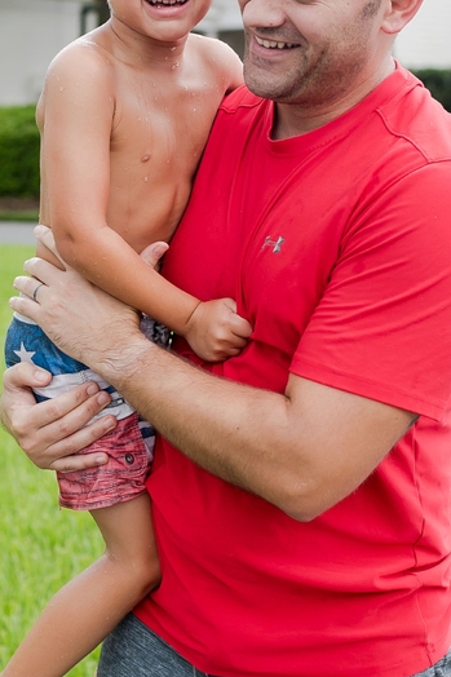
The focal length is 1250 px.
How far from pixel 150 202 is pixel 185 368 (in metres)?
0.47

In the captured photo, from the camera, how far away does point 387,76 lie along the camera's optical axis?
193 centimetres

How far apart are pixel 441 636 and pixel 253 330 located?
0.57 m

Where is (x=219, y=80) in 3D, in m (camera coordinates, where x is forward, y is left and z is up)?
(2.40, 0.01, 0.49)

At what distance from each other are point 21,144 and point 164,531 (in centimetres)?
1795

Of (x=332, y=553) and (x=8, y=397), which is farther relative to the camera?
(x=8, y=397)

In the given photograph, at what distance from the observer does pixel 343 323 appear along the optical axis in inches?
68.3

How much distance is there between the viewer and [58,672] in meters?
2.34

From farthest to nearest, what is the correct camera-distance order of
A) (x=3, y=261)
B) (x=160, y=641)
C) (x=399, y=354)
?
(x=3, y=261), (x=160, y=641), (x=399, y=354)

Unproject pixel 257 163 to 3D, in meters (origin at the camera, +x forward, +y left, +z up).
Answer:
(2.02, -0.05, 0.28)

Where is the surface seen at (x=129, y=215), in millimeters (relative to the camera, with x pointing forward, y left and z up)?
(2266, 171, 222)

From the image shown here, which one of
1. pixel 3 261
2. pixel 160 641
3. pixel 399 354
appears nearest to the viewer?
pixel 399 354

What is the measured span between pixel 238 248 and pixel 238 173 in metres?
0.13

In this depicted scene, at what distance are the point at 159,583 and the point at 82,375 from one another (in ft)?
1.28

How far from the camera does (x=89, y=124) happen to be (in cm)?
219

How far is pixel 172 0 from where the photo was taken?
89.5 inches

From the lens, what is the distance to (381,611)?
1910 mm

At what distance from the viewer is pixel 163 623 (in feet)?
6.91

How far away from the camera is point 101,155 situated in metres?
2.18

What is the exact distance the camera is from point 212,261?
6.89ft

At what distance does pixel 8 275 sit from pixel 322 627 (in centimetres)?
972

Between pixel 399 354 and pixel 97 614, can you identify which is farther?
pixel 97 614
